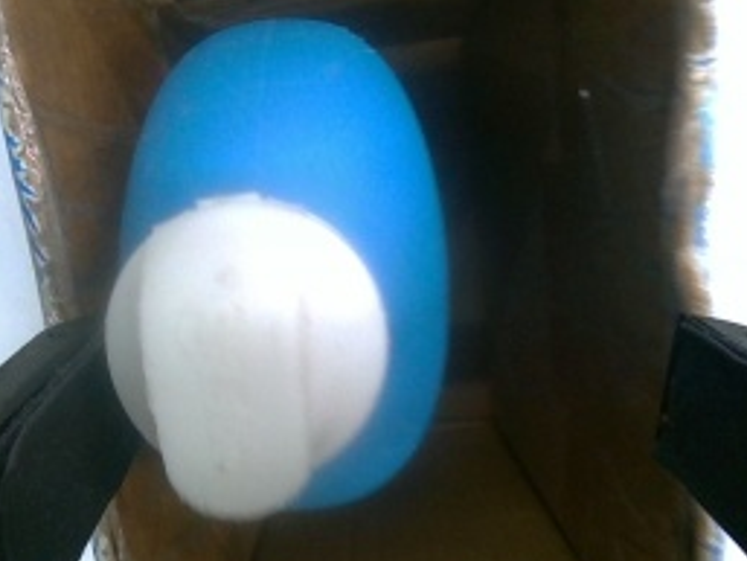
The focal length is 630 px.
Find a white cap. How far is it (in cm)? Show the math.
Pixel: (245, 315)
Endpoints: (151, 436), (344, 243)
Size in the image = √((344 − 151)² + (436 − 243)²) = 273 px
Physical size ≈ 2.9 cm
Depth = focal length × physical size ÷ size in the image = 630 × 2.9 ÷ 273 = 6.7 cm
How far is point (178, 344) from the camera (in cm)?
6.4
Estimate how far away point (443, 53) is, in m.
0.245
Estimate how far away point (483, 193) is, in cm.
22.8
